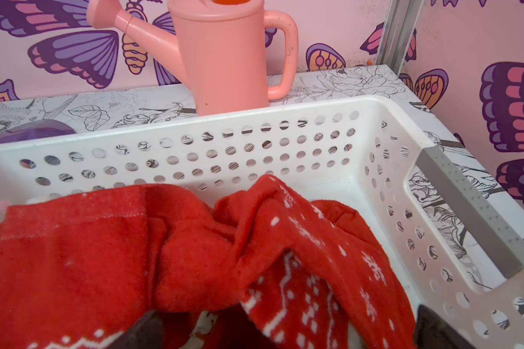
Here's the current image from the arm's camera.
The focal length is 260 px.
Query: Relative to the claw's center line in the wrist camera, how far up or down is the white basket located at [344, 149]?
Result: up: 0.005 m
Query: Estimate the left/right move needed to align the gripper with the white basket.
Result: right: 0.050 m
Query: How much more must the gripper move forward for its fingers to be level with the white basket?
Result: 0.160 m
